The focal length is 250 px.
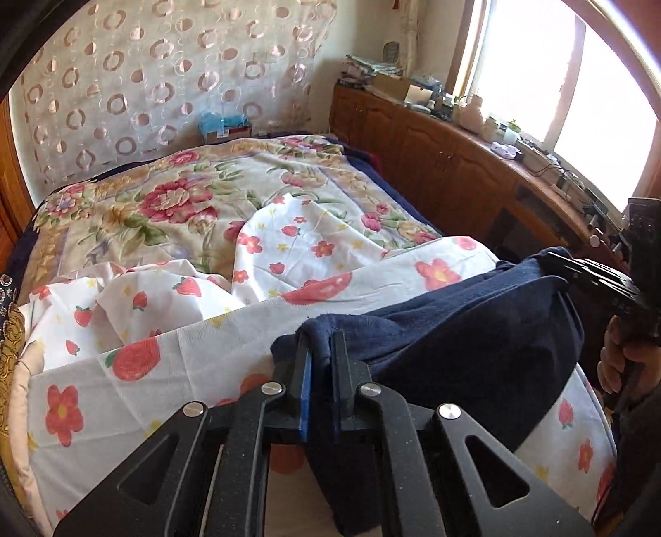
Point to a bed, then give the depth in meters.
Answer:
(165, 198), 0.675 meters

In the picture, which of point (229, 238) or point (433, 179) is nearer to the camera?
point (229, 238)

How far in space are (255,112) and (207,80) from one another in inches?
16.63

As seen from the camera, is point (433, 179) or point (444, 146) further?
point (433, 179)

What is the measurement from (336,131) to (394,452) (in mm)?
2076

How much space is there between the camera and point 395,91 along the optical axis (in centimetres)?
119.1

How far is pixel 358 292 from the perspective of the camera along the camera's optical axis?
0.703 ft

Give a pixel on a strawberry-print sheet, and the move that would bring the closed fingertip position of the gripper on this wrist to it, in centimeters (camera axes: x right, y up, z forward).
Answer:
(136, 372), offset (-13.2, -3.2, 0.6)

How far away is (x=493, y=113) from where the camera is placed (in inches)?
39.63

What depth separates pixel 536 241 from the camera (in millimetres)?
844

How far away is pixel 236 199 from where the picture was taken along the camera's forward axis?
711 millimetres

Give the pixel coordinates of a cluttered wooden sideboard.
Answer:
[446,161]

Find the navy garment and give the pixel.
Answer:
(475, 343)

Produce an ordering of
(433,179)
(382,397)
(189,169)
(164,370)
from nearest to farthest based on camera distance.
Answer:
1. (382,397)
2. (164,370)
3. (189,169)
4. (433,179)

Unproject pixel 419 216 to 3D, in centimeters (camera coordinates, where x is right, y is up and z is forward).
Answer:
(33.9, 21.9, 84.4)

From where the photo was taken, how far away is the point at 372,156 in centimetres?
105.1

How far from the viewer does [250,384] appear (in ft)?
0.49

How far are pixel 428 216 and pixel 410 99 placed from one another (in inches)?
28.44

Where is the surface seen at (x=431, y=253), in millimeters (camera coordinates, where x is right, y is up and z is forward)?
(118, 27, 264)

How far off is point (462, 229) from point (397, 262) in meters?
1.14

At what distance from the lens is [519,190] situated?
2.720ft
